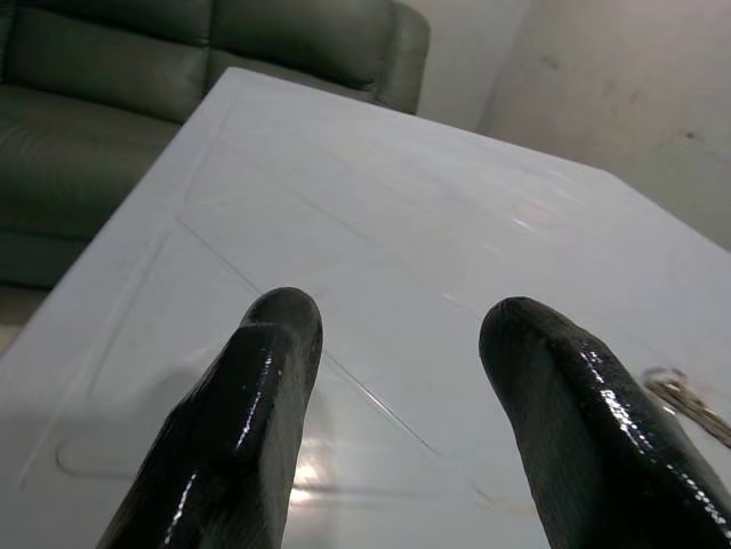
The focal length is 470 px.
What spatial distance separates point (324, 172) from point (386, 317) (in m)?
0.221

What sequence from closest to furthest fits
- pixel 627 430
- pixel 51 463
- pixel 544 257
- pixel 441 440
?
pixel 627 430 < pixel 51 463 < pixel 441 440 < pixel 544 257

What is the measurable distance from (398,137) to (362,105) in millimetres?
146

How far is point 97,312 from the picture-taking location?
0.196 metres

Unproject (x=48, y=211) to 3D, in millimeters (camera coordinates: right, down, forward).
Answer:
(-622, -126, 873)

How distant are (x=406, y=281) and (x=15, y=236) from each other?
0.938 metres

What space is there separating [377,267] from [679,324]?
274mm

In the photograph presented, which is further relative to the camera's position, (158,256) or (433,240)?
(433,240)

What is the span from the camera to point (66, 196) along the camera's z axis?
87.1 cm

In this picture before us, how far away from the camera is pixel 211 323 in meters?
0.214

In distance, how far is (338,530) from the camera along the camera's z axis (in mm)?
150

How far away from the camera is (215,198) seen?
0.322 meters

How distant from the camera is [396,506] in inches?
6.45

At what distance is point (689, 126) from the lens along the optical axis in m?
0.955

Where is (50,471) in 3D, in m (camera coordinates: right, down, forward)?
(-0.096, 0.059, 0.135)

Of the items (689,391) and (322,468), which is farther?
(689,391)

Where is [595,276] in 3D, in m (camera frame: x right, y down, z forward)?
(0.210, 0.000, 0.423)

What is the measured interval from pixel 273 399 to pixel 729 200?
1080mm

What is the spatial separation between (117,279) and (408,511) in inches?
6.63

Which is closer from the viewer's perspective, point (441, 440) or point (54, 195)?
point (441, 440)

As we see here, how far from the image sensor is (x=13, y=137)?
2.836 feet

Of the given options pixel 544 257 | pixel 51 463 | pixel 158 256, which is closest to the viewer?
pixel 51 463

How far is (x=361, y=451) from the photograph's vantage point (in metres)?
0.179
